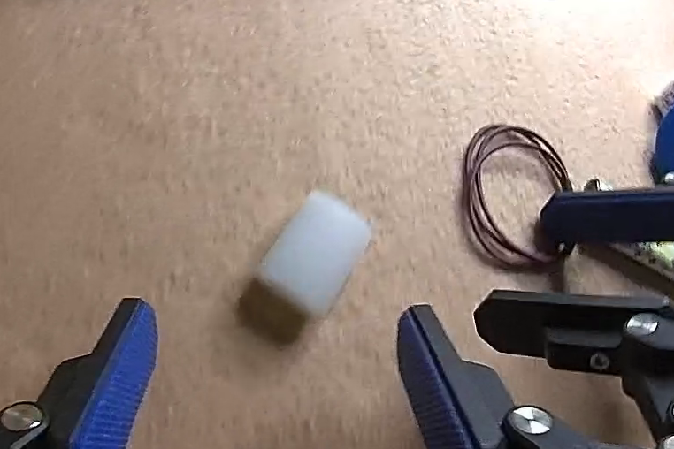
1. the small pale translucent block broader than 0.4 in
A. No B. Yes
B
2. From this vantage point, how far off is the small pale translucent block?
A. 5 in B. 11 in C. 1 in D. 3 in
A
